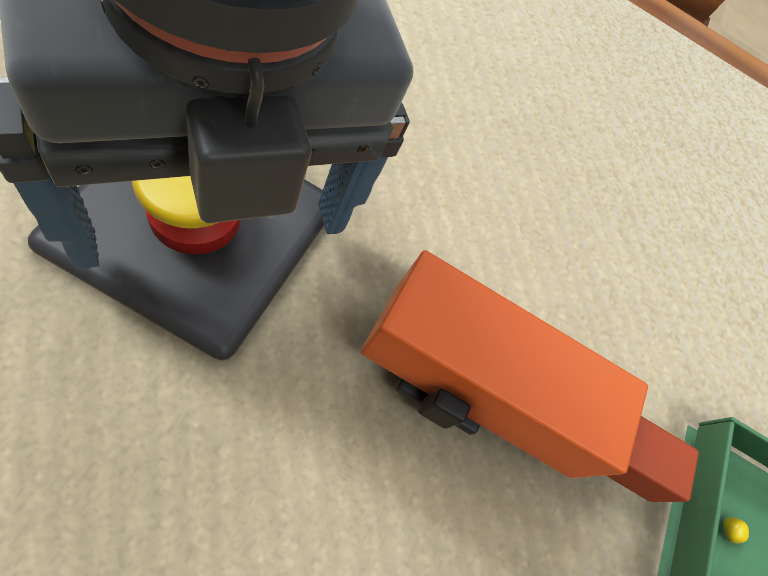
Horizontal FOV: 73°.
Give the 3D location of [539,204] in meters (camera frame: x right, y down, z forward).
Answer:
(0.110, -0.059, 0.364)

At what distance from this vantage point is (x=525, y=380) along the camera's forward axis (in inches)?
9.29

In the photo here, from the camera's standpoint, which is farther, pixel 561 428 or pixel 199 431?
pixel 199 431

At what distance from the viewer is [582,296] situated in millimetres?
344

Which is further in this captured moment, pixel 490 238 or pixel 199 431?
pixel 490 238

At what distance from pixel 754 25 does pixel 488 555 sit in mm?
2467

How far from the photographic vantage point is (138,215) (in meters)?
0.274

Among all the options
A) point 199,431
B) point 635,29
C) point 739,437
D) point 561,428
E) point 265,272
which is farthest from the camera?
point 635,29

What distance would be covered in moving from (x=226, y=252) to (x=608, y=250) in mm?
259

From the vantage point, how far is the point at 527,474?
0.942 feet

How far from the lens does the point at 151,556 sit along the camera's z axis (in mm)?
228

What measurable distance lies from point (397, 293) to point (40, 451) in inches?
6.96

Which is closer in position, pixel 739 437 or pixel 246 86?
pixel 246 86

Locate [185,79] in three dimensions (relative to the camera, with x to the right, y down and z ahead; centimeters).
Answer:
(-5.1, -5.3, 13.1)

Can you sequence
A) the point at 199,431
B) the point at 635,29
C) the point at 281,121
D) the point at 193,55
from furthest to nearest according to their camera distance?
1. the point at 635,29
2. the point at 199,431
3. the point at 281,121
4. the point at 193,55

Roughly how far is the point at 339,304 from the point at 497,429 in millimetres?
110

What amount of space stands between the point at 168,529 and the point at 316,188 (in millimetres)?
195

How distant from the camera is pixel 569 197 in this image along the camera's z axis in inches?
14.74

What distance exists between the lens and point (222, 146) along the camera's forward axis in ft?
0.455

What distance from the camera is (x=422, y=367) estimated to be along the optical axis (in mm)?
242

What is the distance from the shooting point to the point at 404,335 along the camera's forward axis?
22.9 cm

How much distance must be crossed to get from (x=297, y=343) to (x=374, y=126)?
139 millimetres

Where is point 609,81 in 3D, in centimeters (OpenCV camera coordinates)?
(19.1, -17.5, 43.6)
